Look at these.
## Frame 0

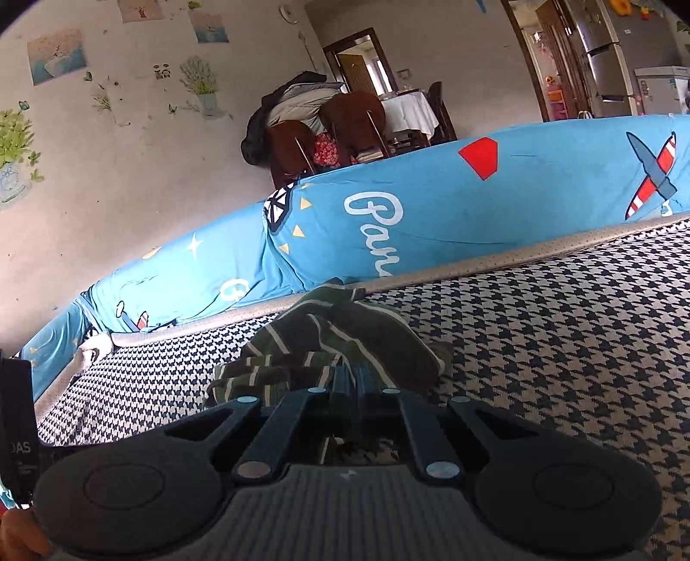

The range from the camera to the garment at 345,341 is 316 mm.
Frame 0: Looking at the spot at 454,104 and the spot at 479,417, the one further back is the spot at 454,104.
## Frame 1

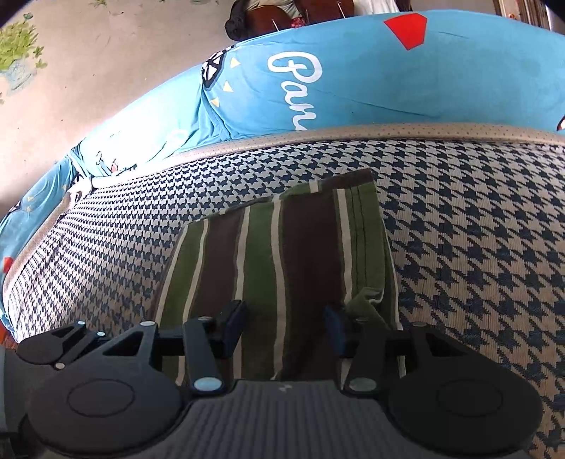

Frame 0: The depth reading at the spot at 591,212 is 352 mm.
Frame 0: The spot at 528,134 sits 361 mm from the camera.
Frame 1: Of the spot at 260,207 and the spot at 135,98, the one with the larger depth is the spot at 135,98.
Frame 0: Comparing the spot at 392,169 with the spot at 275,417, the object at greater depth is the spot at 392,169.
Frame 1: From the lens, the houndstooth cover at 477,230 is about 167 mm away.
